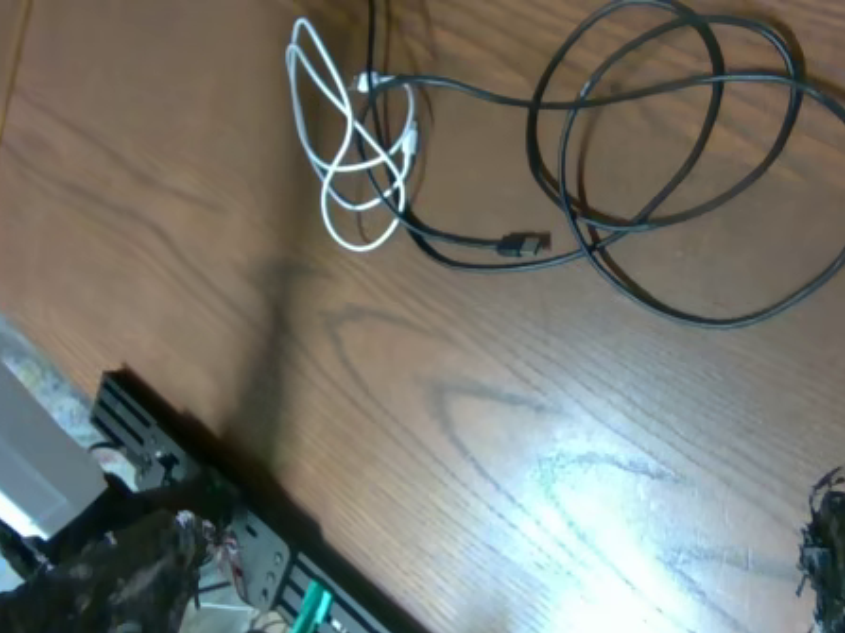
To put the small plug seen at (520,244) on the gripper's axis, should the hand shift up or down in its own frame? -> Down
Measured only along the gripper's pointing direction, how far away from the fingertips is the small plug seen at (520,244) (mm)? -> About 325 millimetres
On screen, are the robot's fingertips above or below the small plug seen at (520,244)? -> Below
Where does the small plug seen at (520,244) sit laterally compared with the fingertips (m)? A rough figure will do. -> Right: 0.02 metres
